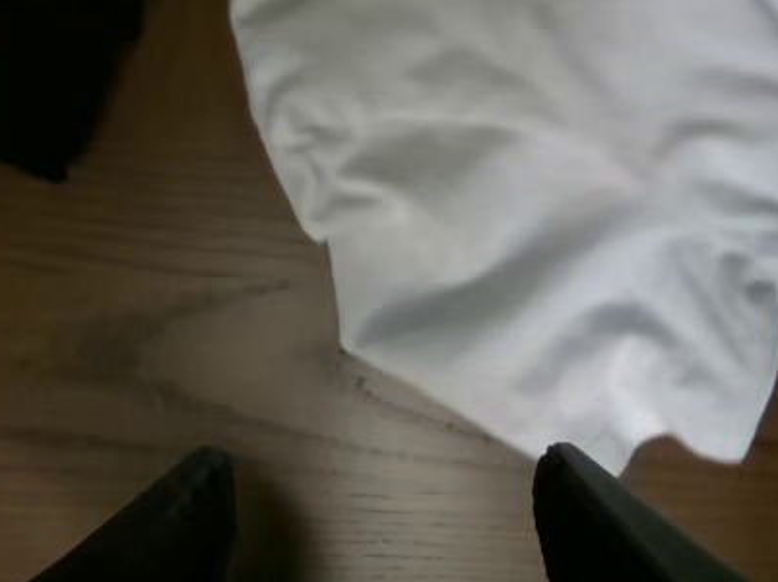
<question>In the tool frame, what's the up-or-down component of the offset to the white cloth at pixel 625,115 from the tool axis?</question>
<answer>1.4 centimeters up</answer>
<question>Would you say the white cloth at pixel 625,115 is left or right of the gripper?</question>
<answer>right</answer>
<question>Approach-axis distance from fingertips to the white cloth at pixel 625,115, please.</question>
<answer>16.8 centimeters</answer>
